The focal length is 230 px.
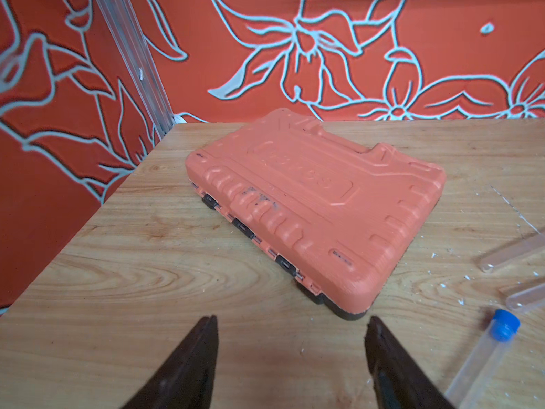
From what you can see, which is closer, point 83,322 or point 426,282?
point 426,282

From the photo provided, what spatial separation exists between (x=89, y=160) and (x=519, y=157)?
0.66 m

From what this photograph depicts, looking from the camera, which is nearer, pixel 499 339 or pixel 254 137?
pixel 499 339

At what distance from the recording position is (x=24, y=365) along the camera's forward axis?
8.55 inches

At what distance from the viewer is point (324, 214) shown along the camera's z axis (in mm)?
209

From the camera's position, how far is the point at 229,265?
25.5 centimetres

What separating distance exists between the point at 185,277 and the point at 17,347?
0.468 feet

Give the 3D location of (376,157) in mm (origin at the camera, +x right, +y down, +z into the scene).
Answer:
(122, -51, 260)

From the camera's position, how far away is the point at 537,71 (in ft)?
1.21

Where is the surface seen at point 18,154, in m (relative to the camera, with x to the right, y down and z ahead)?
(-0.297, -0.056, 0.299)

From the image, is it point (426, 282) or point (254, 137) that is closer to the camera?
point (426, 282)

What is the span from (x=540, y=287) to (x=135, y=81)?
626mm

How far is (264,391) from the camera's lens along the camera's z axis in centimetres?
17.5

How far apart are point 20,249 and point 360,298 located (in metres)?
0.38

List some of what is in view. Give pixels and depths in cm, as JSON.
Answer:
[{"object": "orange tool case", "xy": [315, 212], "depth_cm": 21.2}, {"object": "tubes", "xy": [475, 366], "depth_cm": 16.4}]

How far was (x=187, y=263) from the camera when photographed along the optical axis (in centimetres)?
26.4

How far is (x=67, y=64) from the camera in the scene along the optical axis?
0.34 meters

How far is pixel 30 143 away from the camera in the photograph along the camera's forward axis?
1.016 ft
